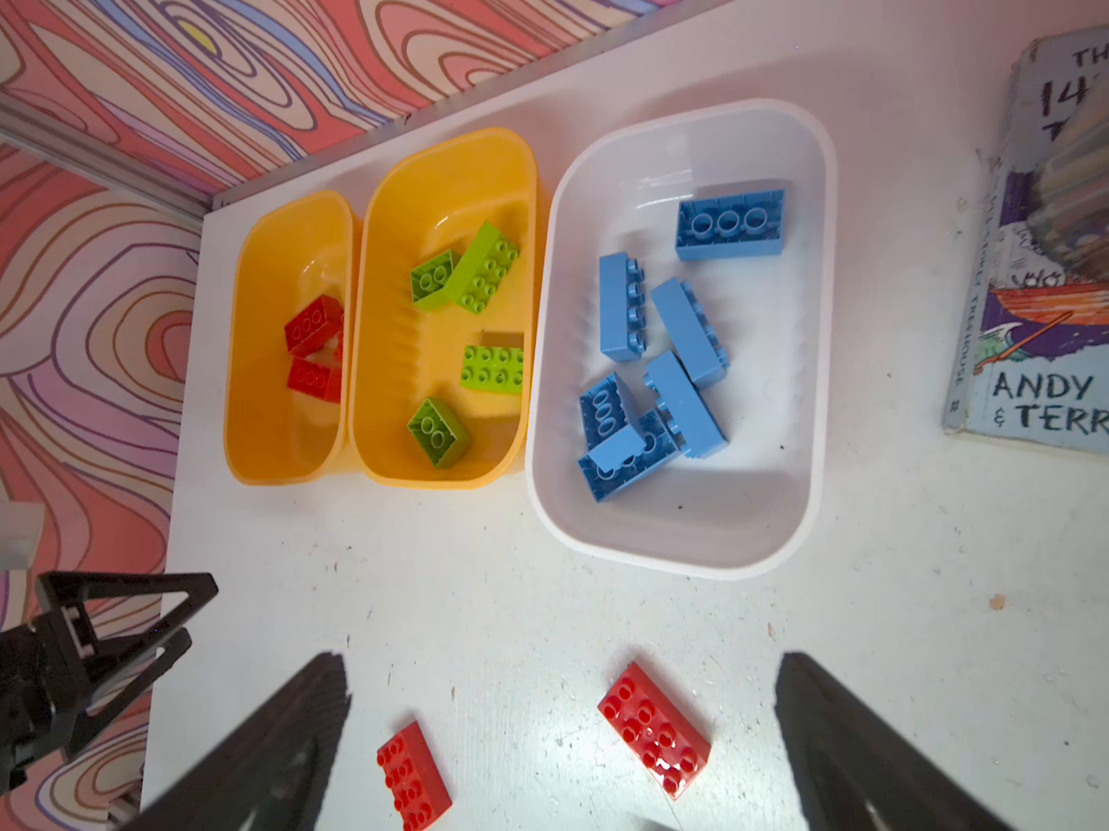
Q: Can you tell whether the red lego at pixel (671,748) is broader than 5 cm? Write 1 for yes and 0 for no.
A: 0
Q: The small lime green brick at pixel (491,365) is how far from the camera?
A: 36.6 cm
Q: distance from camera to the red lego at pixel (671,748)?
A: 27.9 cm
